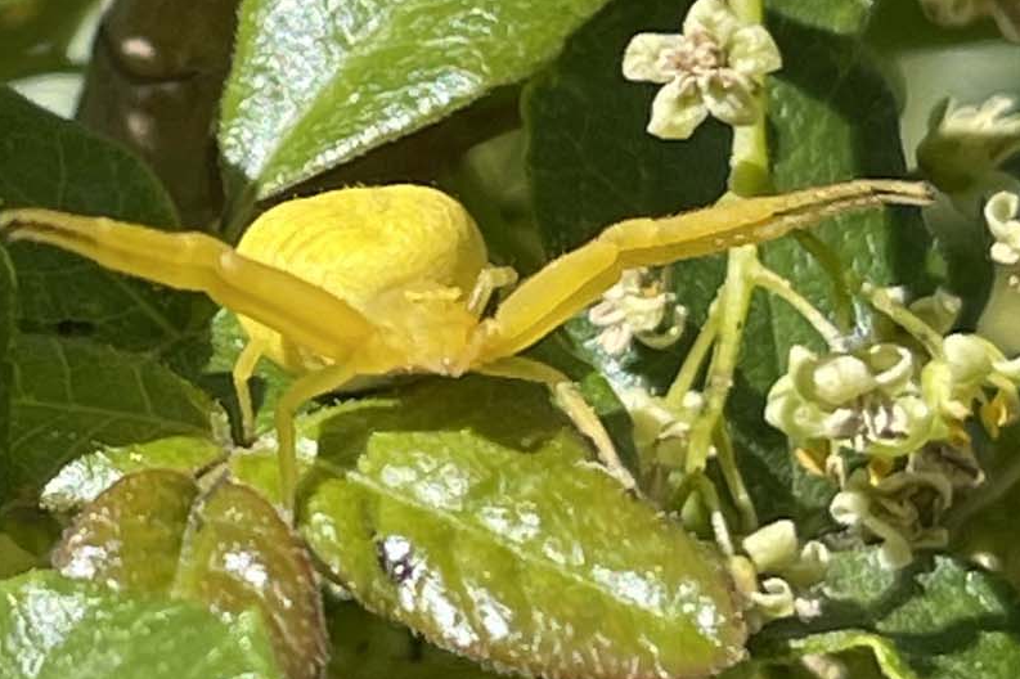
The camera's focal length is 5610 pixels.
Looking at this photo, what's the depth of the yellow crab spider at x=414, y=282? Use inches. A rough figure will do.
About 7 inches.
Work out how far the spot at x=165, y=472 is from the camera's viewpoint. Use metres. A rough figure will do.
About 0.17 metres.
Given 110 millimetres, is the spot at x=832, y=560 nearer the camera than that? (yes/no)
No.
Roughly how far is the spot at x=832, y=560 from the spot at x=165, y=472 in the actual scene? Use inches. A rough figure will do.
About 1 inch.
